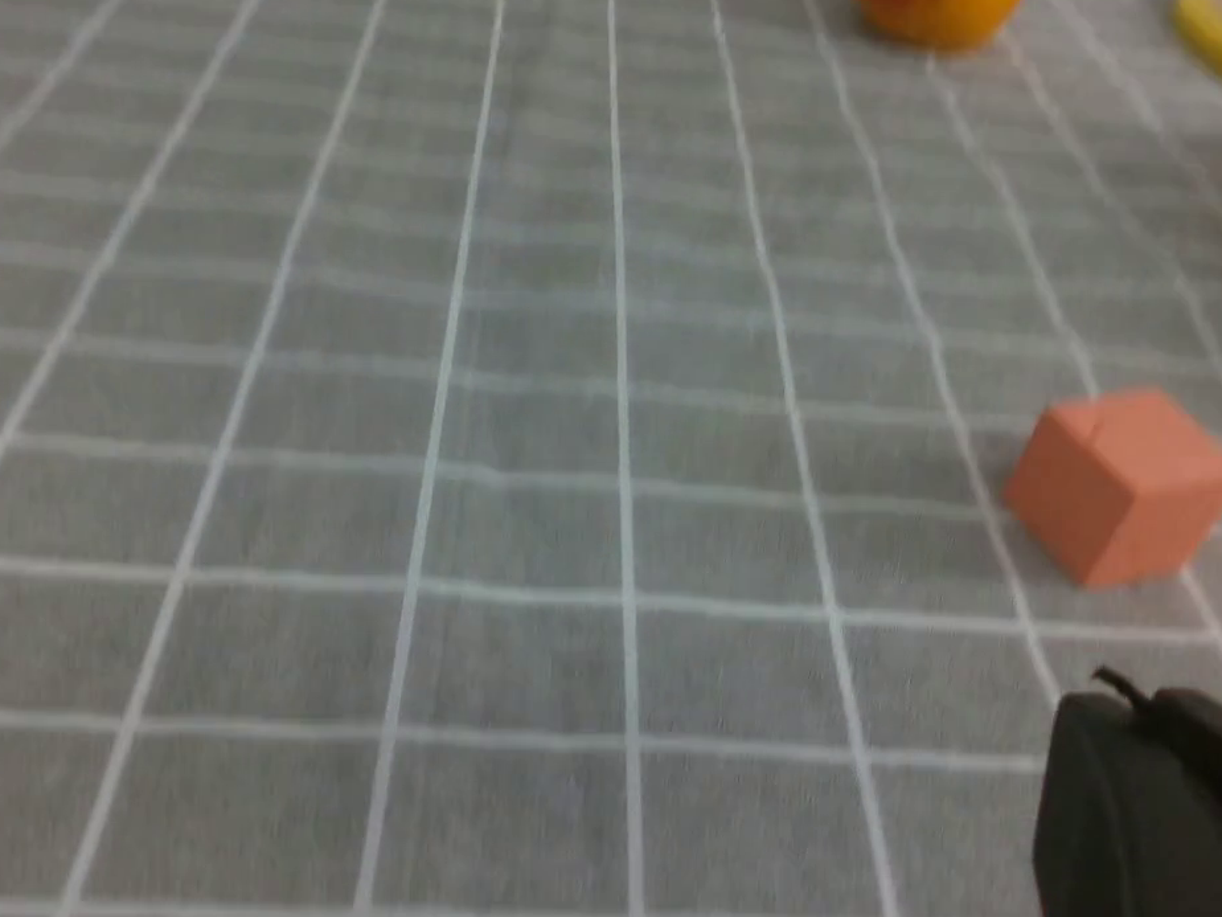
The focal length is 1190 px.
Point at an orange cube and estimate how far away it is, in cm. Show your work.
Position in the image: (1123, 483)
Opposite edges: (1041, 414), (1194, 555)
Size in the image = sqrt((1194 - 1041)**2 + (555 - 414)**2) = 208 px
Physical size ~ 5.3 cm
Distance from the camera = focal length * physical size / size in the image = 1190 * 5.3 / 208 = 30.3 cm
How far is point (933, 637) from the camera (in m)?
0.28
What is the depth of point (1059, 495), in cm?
29.7
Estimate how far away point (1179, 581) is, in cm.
30.8
